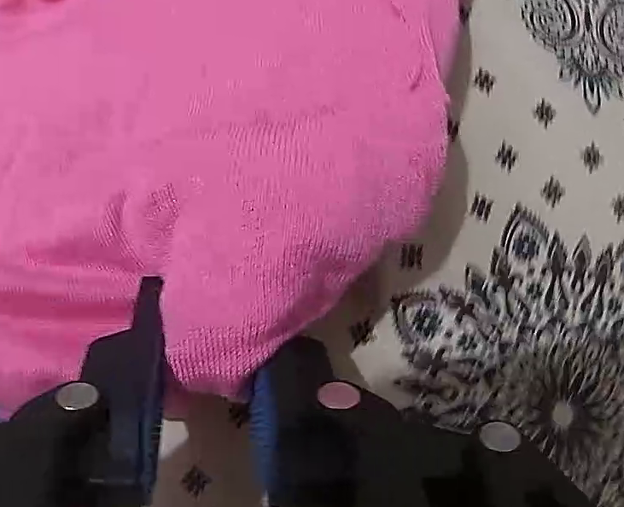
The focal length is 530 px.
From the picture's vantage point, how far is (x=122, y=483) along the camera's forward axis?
6.5cm

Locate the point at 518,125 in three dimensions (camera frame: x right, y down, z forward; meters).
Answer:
(0.059, -0.033, 0.136)

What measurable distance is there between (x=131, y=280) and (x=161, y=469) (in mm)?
48

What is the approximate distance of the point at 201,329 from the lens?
95 millimetres

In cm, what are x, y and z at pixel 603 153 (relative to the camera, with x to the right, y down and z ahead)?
(8.6, -2.5, 13.4)

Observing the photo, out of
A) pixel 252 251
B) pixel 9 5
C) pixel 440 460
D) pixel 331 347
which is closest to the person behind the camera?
pixel 440 460

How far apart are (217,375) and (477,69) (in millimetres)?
107

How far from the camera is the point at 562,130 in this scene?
0.14 m

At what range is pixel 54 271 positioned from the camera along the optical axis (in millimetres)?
117

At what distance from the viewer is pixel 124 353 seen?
0.290 ft

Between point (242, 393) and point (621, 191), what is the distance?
0.12m

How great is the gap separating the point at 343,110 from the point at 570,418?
0.10 meters

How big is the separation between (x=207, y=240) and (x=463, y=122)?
77 mm

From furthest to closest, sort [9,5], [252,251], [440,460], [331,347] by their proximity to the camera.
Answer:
[9,5] → [331,347] → [252,251] → [440,460]

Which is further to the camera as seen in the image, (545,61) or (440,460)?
(545,61)

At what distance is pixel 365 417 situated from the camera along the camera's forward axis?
8.0 cm

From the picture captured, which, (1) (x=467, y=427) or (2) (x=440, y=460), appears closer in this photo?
(2) (x=440, y=460)

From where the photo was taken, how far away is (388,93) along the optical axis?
111 mm

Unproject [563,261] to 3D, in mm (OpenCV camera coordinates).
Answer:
(69, 4, 131)

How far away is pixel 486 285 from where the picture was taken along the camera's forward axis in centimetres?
13.2

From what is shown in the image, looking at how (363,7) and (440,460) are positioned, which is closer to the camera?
(440,460)

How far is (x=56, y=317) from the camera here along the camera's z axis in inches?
4.67

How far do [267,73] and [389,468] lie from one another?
0.09m
